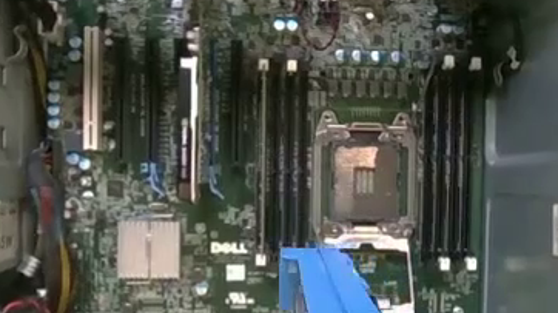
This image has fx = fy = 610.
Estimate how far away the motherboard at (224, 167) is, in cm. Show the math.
Real size ≈ 30.7 cm
Endpoints: (64, 169), (478, 166)
Size in the image = sqrt((478 - 64)^2 + (169 - 166)^2) = 414 px
Distance = focal length * real size / size in the image = 610 * 30.7 / 414 = 45.2 cm
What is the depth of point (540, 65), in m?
0.383
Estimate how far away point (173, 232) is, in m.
0.443
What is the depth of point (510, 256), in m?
0.422
